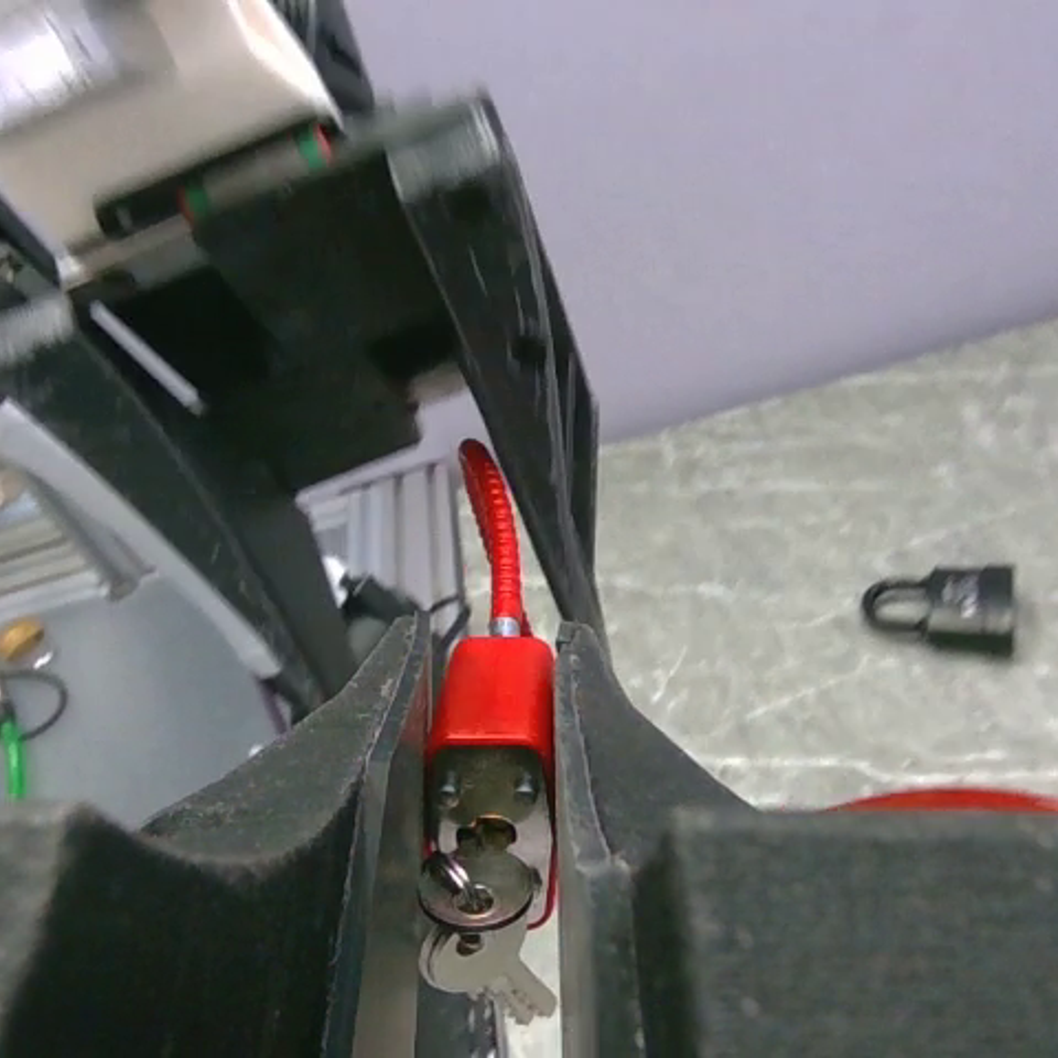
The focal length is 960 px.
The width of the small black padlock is two inches.
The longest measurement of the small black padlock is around three inches.
